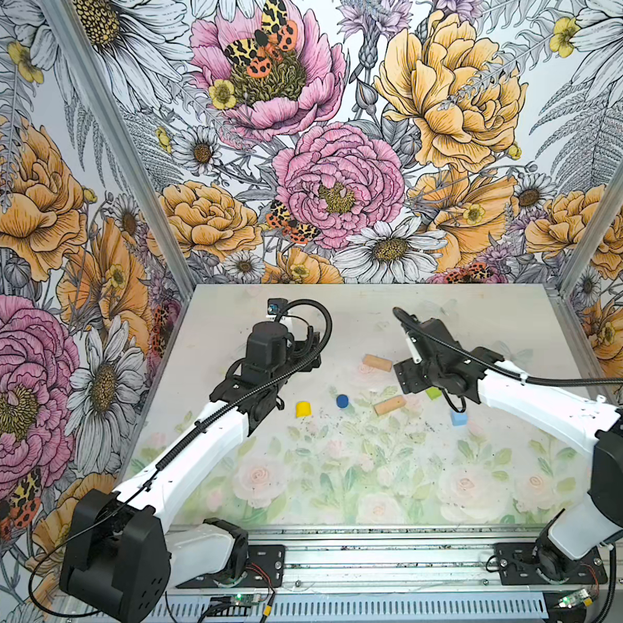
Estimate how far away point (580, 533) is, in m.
0.59
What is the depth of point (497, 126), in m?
0.91
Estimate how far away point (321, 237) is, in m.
1.12
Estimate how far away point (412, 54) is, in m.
0.80
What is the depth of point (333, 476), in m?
0.86
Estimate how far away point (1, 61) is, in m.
0.61
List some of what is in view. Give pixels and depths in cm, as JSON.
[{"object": "yellow wooden block", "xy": [303, 408], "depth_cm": 95.9}]
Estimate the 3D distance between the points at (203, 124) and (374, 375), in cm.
71.7
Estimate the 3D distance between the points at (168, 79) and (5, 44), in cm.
26.5
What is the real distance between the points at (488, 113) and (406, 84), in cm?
19.9
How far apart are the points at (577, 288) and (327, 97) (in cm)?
92.3
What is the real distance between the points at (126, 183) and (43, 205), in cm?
28.1
